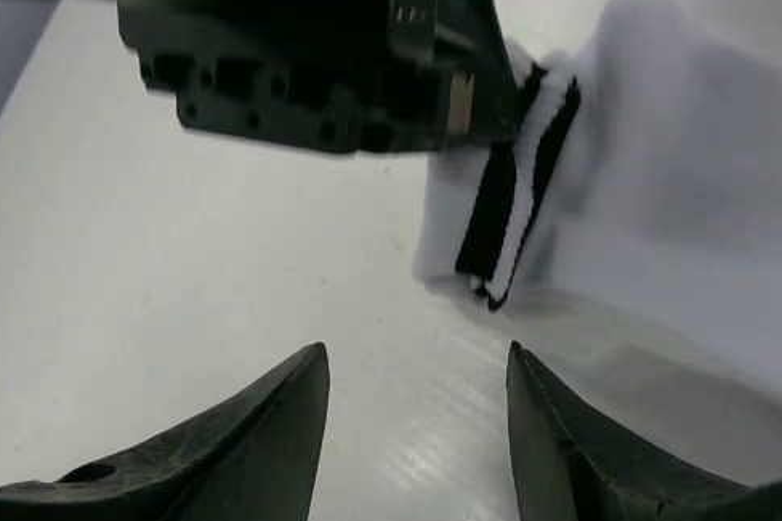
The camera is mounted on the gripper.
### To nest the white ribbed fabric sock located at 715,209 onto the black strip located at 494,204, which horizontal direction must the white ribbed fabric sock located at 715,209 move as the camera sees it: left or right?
Left.

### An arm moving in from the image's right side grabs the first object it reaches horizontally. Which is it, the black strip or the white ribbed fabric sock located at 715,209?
The white ribbed fabric sock.

